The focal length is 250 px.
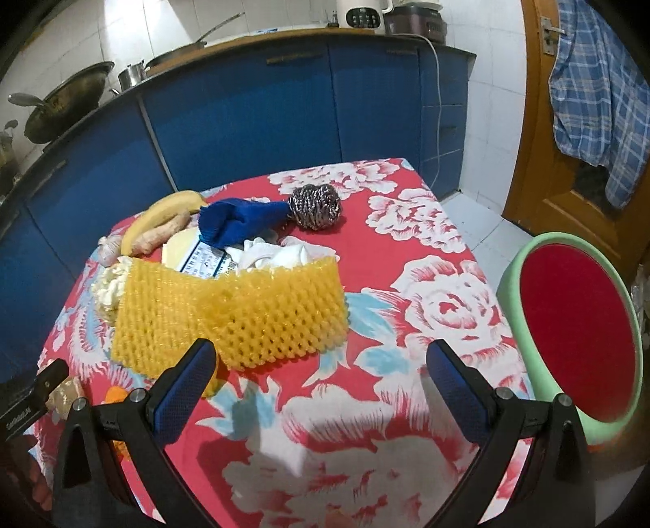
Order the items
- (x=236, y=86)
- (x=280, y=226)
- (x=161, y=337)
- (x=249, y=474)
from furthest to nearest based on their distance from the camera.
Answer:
(x=236, y=86), (x=280, y=226), (x=161, y=337), (x=249, y=474)

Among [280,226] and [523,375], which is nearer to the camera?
[523,375]

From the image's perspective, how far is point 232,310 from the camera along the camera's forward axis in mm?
126

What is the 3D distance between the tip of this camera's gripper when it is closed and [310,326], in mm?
15

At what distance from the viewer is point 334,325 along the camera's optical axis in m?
0.148

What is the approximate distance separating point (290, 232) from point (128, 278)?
156mm

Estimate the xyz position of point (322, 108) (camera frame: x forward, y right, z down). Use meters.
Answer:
(0.561, -0.003, -0.424)

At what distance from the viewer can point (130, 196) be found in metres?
0.426

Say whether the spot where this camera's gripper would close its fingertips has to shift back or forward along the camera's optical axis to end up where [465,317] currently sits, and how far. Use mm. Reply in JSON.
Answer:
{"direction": "forward", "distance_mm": 23}

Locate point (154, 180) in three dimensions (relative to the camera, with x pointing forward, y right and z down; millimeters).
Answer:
(444, -383, -200)

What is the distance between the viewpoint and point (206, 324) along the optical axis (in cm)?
12.4

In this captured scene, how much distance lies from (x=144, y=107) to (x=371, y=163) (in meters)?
0.477

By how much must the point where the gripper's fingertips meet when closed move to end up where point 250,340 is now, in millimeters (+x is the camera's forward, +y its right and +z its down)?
(4, -42, 4)

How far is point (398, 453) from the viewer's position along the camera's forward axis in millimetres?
102

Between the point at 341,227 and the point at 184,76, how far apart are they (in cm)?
48.5

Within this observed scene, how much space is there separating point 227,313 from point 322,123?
2.056 feet

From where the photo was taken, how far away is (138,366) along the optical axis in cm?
12.4

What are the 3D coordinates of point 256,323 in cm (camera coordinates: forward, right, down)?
(13.2, -3.7, 3.0)

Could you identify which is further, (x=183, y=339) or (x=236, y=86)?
(x=236, y=86)

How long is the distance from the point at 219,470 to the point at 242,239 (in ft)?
0.550

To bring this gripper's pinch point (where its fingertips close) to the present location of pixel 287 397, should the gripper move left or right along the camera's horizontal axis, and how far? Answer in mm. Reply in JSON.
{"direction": "left", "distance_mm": 23}

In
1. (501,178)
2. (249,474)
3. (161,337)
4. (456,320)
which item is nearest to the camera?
(249,474)

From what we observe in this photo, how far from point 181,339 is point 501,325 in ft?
0.699

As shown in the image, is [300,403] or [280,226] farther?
[280,226]

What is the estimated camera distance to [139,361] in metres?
0.125

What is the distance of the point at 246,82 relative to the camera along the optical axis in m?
0.425

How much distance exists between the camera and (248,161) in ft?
1.811
